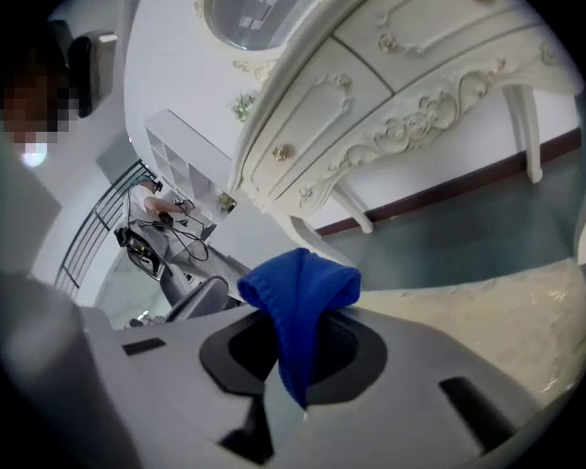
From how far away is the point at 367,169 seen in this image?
24.59 inches

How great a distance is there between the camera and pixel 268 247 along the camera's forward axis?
1027mm

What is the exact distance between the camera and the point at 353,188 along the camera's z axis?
0.756 meters

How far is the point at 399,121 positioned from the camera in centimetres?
13.5

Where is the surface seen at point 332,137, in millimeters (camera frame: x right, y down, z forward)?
(66, -165, 206)

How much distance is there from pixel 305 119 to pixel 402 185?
2.186 ft

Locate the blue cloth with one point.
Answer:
(300, 287)

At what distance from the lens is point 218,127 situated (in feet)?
2.495

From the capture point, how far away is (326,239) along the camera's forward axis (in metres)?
1.205

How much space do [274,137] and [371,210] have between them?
0.769 meters

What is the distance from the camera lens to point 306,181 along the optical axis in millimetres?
297

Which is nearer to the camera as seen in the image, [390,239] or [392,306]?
[392,306]

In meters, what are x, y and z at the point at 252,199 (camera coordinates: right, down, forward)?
(-0.144, -0.124, 0.478)

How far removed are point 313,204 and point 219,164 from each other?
97.8cm

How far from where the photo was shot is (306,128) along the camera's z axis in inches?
8.22

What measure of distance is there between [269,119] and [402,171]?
655mm

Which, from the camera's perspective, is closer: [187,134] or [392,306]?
[392,306]

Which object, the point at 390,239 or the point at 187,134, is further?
the point at 187,134
